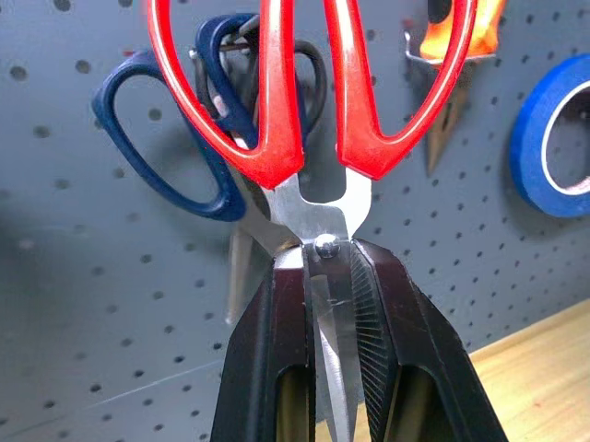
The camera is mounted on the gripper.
Operator: Work out whether the hanging blue-handled scissors seen at (174,139) or the surface at (448,214) is the more distant one. Return JSON.
Robot: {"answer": "surface at (448,214)"}
Operator: For this image, determine the depth of the surface at (347,149). In inches, please. Return JSON.
Robot: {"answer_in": 3.6}
Operator: Estimate depth: the surface at (350,34). In inches, please. Return JSON.
Robot: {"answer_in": 3.6}
Operator: Of the two, the surface at (26,200) and the surface at (537,36), which one is farther back? Return JSON.
Robot: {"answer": "surface at (537,36)"}
Operator: How far into the scene is the surface at (245,119), counting from the camera? In inches, please. Return JSON.
Robot: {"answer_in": 6.1}
Operator: Give me the depth of the surface at (74,358). In inches, please. Return JSON.
Robot: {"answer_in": 8.1}
